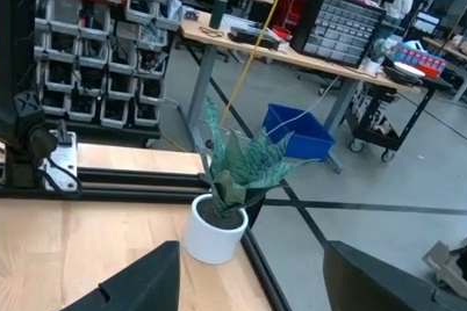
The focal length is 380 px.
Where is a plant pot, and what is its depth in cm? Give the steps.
Pixel: (208, 241)
Opposite edges: (188, 219), (237, 243)
Size in the image = sqrt((237 - 188)^2 + (243 - 219)^2) = 55 px
Physical size: about 8.7 cm
Depth = focal length * physical size / size in the image = 380 * 8.7 / 55 = 60.1 cm
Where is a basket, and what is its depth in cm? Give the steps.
Pixel: (311, 142)
Opposite edges: (263, 125), (333, 143)
Size in the image = sqrt((333 - 263)^2 + (143 - 125)^2) = 72 px
Physical size: about 58.2 cm
Depth = focal length * physical size / size in the image = 380 * 58.2 / 72 = 307.2 cm
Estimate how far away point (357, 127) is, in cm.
335.0
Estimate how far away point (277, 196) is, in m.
2.43
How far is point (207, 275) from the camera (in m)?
0.59
